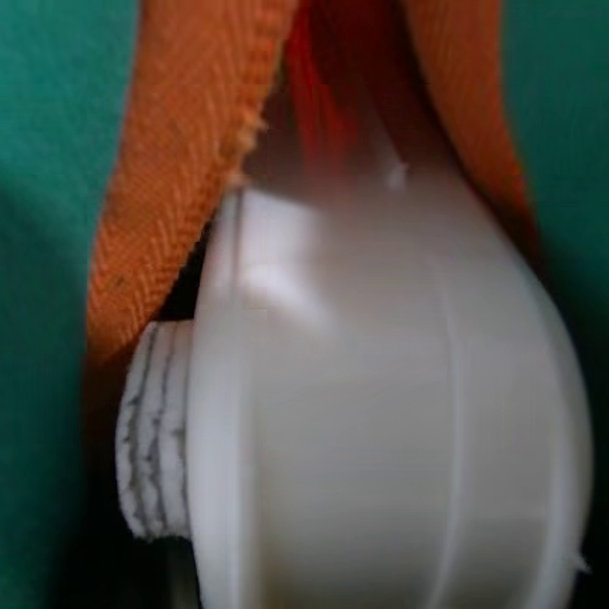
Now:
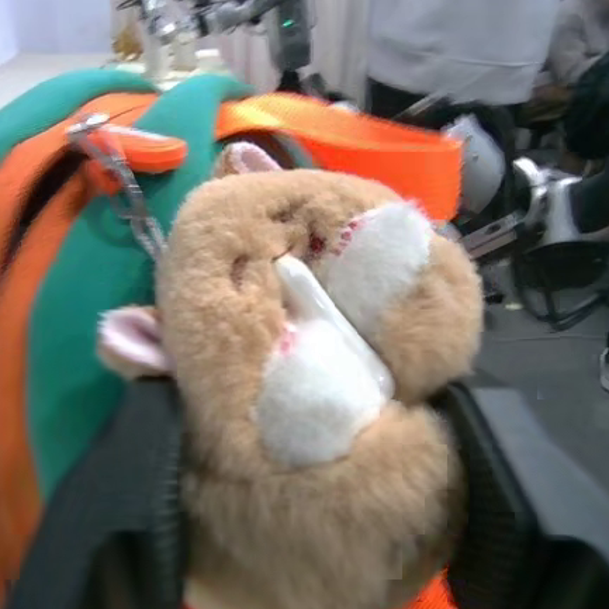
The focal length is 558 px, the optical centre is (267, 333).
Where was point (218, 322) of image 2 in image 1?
moved
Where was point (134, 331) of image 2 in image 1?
moved
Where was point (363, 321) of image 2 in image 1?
moved
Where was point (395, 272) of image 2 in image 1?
moved
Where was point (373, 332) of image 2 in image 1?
moved
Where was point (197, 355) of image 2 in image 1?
moved
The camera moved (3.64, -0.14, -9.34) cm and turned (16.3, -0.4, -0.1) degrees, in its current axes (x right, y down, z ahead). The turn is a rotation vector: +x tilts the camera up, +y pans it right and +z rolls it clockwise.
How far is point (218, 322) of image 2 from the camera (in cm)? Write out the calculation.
Same point in image 1: it moved, so can't triangulate
Estimated depth ~ 7.6 cm
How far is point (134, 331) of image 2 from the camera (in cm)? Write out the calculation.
Same point in image 1: it moved, so can't triangulate
Estimated depth ~ 8.3 cm
